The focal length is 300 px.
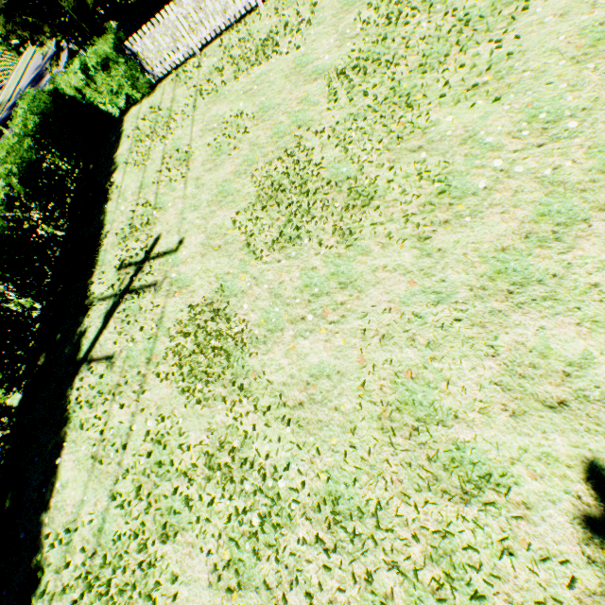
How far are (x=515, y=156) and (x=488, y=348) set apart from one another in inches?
107

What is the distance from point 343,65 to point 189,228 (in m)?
4.87

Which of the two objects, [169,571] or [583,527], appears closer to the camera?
[583,527]

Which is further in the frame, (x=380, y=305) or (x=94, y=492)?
(x=94, y=492)

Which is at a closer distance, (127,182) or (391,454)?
(391,454)

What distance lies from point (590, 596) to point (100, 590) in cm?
584

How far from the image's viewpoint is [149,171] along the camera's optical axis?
342 inches

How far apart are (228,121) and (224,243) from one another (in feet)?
12.8

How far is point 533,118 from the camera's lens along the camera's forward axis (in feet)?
13.8

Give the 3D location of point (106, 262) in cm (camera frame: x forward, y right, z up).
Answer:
(785, -509, 104)

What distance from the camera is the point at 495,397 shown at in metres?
3.22

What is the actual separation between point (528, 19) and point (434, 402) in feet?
20.4

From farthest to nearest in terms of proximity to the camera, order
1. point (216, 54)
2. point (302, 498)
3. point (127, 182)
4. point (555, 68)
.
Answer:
point (216, 54)
point (127, 182)
point (555, 68)
point (302, 498)

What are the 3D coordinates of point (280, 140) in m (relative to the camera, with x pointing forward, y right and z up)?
(6.54, -0.48, 3.50)

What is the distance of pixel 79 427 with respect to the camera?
580 cm

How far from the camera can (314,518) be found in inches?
139

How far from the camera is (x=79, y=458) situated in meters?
5.60

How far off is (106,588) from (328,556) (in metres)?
3.57

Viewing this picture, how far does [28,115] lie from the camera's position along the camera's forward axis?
943 cm

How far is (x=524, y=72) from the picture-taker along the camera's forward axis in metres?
4.54

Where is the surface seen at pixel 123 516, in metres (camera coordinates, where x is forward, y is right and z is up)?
(4.71, -2.79, -3.33)

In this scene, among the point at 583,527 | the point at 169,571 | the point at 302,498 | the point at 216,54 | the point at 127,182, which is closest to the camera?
the point at 583,527

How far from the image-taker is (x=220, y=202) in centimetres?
664
